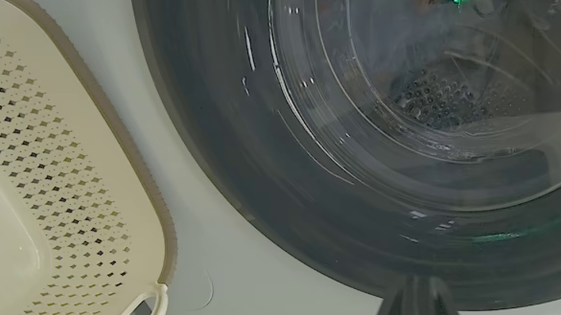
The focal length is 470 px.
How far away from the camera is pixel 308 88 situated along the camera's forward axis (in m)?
0.388

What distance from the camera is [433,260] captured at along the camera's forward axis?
376mm

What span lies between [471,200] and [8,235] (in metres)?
0.392

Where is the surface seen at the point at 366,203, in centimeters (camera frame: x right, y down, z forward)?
(7.3, 3.9, 40.2)

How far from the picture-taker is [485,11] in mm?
353

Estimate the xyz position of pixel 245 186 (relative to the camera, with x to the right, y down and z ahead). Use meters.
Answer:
(-0.027, 0.025, 0.419)

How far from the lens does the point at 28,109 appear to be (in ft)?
1.410

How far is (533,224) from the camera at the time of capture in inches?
13.86

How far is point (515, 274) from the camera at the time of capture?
1.131ft

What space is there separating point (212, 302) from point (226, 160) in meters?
0.187

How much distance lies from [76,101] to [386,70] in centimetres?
24.2

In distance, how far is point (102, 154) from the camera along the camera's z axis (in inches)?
17.14

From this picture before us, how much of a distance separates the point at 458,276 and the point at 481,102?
0.148 meters

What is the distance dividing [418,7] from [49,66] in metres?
0.280

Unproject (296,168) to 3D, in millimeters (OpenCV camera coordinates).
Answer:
(15, 10, 411)

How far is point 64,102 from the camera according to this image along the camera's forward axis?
0.423 m

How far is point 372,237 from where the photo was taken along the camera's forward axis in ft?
1.299
